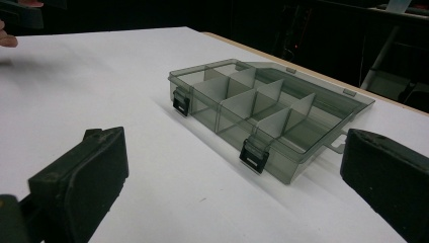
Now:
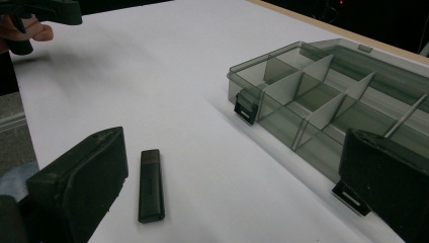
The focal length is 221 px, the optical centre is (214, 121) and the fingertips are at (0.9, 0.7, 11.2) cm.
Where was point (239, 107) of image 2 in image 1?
[177, 103]
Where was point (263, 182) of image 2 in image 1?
[187, 154]
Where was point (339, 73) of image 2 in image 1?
[262, 82]
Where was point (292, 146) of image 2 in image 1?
[215, 129]
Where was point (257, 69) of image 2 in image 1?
[196, 76]
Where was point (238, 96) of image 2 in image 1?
[174, 93]
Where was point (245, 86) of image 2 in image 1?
[181, 85]
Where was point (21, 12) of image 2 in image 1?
out of view
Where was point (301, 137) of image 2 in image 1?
[219, 119]
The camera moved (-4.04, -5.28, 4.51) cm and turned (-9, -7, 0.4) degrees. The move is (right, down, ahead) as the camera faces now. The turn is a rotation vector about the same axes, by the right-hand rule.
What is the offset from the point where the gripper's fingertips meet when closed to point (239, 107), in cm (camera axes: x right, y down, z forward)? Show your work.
Same point in image 1: (177, 103)
Lens distortion: small
With the camera's turn undone = (177, 103) rotated by (9, 7, -0.4) degrees = (204, 68)
Disparity in y = 68 − 107 = -39 px
Pixels from centre = 68 − 121 = -53 px
Depth = (focal length × move down − pixels from centre × move ahead) / disparity = (221 × (-5.28) − (-53) × 4.51) / (-39) = (-1166.88 − (-239.03)) / (-39) = -927.85 / (-39) = 23.8 cm
Right of the camera = (x − centre x) × depth / focal length = (239 − 214) × 23.8 / 221 = 2.7 cm
Down from the camera = (y − centre y) × depth / focal length = (107 − 121) × 23.8 / 221 = -1.5 cm
From the fingertips = (right, down, depth) − fingertips = (2.7, -1.5, 23.8) − (0.9, 0.7, 11.2) = (1.8, -2.2, 12.6) cm
Between the fingers? no
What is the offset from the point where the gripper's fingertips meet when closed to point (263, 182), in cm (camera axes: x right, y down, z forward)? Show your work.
Same point in image 1: (187, 154)
Lens distortion: small
With the camera's turn undone = (187, 154) rotated by (9, 7, -0.4) degrees = (214, 119)
Disparity in y = 119 − 182 = -63 px
Pixels from centre = 119 − 121 = -2 px
Depth = (focal length × move down − pixels from centre × move ahead) / disparity = (221 × (-5.28) − (-2) × 4.51) / (-63) = (-1166.88 − (-9.02)) / (-63) = -1157.86 / (-63) = 18.4 cm
Right of the camera = (x − centre x) × depth / focal length = (263 − 214) × 18.4 / 221 = 4.1 cm
Down from the camera = (y − centre y) × depth / focal length = (182 − 121) × 18.4 / 221 = 5.1 cm
From the fingertips = (right, down, depth) − fingertips = (4.1, 5.1, 18.4) − (0.9, 0.7, 11.2) = (3.2, 4.4, 7.2) cm
Between the fingers? no
